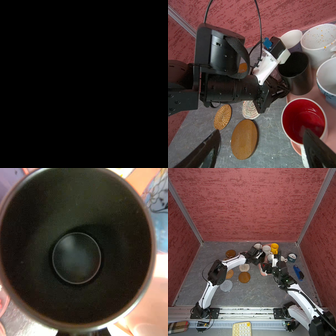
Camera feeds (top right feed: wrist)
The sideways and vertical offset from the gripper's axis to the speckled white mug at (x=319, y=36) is 7.2 inches right and 2.9 inches up.
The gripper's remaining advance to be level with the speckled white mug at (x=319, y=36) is 9.8 inches.
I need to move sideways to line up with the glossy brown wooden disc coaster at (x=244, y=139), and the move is 1.9 inches left.
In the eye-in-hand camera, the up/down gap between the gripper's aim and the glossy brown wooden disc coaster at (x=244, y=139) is 8.2 inches down.
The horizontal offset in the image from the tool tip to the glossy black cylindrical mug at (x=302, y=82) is 4.3 inches right.
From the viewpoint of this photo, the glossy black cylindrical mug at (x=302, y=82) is 9.5 inches away.
